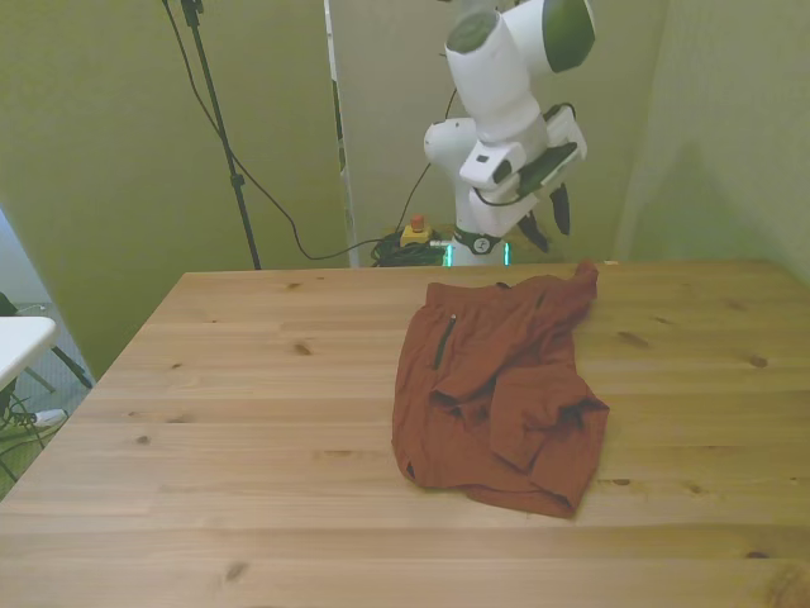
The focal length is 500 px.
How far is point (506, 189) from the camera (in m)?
0.678
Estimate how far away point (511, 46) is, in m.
0.574
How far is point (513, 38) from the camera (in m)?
0.578
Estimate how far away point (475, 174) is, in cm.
64.8
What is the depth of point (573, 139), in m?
0.699
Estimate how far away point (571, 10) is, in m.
0.594
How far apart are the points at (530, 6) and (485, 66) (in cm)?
12.3
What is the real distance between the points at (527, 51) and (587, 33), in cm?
7.4
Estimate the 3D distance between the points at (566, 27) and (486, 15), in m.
0.107
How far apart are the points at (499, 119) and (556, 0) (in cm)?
15.3
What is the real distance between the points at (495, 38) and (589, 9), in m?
0.143
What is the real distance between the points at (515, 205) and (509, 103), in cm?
14.3
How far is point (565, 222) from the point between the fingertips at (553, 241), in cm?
3.5
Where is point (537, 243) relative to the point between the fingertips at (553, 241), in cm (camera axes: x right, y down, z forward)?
-3.1, 0.6, -1.9
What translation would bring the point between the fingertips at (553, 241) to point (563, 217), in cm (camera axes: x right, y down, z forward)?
0.8, -3.3, -2.5
